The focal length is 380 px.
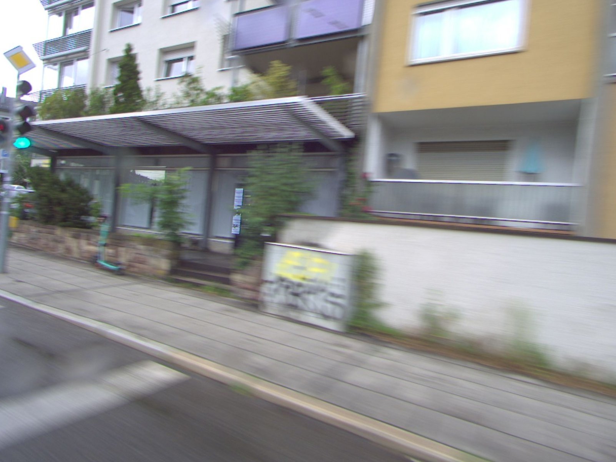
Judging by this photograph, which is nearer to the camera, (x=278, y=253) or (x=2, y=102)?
(x=278, y=253)

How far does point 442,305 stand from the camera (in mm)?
5474

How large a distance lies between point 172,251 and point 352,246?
4.22 meters

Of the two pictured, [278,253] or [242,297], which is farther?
[242,297]

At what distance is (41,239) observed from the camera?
10.7 meters

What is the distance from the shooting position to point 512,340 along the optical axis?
5.00 meters

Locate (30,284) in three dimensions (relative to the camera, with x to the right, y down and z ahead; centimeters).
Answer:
(-489, 91, 670)

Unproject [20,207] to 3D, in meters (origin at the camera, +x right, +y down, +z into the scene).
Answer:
(-8.64, -0.68, 11.48)

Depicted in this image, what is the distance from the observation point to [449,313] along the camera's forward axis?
540 cm

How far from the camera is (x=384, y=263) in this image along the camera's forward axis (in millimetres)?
5918

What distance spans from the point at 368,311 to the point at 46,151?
1581 centimetres

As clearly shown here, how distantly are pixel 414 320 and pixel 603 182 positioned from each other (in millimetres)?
4855

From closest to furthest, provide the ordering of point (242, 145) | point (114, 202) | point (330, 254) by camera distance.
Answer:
point (330, 254) < point (242, 145) < point (114, 202)

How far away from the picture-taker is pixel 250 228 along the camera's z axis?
728cm

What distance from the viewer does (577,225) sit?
7.47 meters

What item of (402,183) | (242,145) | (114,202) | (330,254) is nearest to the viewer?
(330,254)

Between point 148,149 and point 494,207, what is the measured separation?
11.1 metres

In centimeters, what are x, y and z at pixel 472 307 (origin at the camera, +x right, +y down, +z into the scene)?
(230, 103, 529)

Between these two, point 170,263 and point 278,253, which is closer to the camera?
point 278,253

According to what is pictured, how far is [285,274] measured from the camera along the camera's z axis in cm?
616

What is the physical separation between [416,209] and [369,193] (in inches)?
48.2

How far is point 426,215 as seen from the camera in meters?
8.91

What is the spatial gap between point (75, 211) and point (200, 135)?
3758 mm
